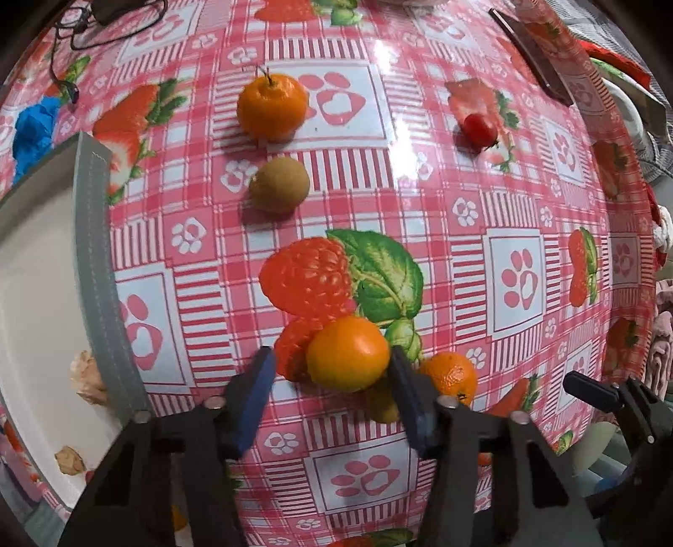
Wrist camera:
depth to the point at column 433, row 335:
5.4 inches.
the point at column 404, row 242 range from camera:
5.2 inches.
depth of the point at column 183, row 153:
4.3 inches.
